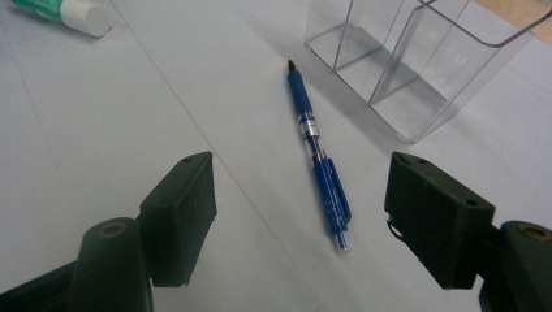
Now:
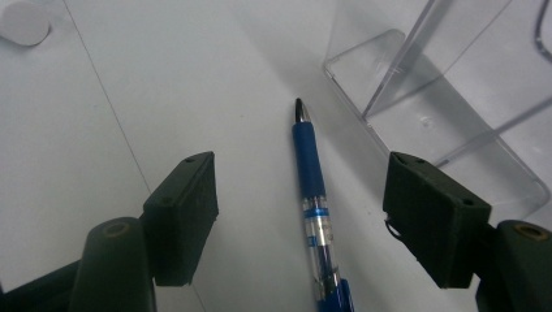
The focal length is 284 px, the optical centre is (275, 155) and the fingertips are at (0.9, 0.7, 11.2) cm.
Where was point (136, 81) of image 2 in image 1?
[175, 56]
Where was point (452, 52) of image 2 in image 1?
[384, 28]
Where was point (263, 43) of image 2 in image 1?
[262, 32]
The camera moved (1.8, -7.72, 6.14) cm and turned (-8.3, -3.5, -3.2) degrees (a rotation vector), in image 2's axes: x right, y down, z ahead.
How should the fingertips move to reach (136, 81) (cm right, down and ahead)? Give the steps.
In image 1: (175, 56)
Lens distortion: small
Corrected for the turn = (175, 56) rotated by (8.3, 3.5, 3.2) degrees = (195, 4)
Disparity in y = 4 - 81 = -77 px
Pixels from centre = 4 - 155 = -151 px
Depth = (focal length * move down - pixels from centre * move ahead) / disparity = (284 * (-7.72) - (-151) * 6.14) / (-77) = (-2192.48 - (-927.14)) / (-77) = -1265.34 / (-77) = 16.4 cm
Right of the camera = (x - centre x) * depth / focal length = (136 - 275) * 16.4 / 284 = -8.0 cm
Down from the camera = (y - centre y) * depth / focal length = (81 - 155) * 16.4 / 284 = -4.3 cm
From the fingertips = (right, down, depth) - fingertips = (-8.0, -4.3, 16.4) - (0.9, 0.7, 11.2) = (-8.9, -5.0, 5.2) cm
If I closed now, would that point be between the fingertips? no
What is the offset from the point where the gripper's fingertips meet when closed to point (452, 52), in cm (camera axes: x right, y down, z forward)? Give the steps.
In image 1: (384, 28)
Lens distortion: small
Corrected for the turn = (384, 28) rotated by (8.3, 3.5, 3.2) degrees = (423, -22)
Disparity in y = -22 - 52 = -74 px
Pixels from centre = -22 - 155 = -177 px
Depth = (focal length * move down - pixels from centre * move ahead) / disparity = (284 * (-7.72) - (-177) * 6.14) / (-74) = (-2192.48 - (-1086.78)) / (-74) = -1105.7 / (-74) = 14.9 cm
Right of the camera = (x - centre x) * depth / focal length = (452 - 275) * 14.9 / 284 = 9.3 cm
Down from the camera = (y - centre y) * depth / focal length = (52 - 155) * 14.9 / 284 = -5.4 cm
From the fingertips = (right, down, depth) - fingertips = (9.3, -5.4, 14.9) - (0.9, 0.7, 11.2) = (8.4, -6.1, 3.7) cm
If I closed now, would that point be between the fingertips? no
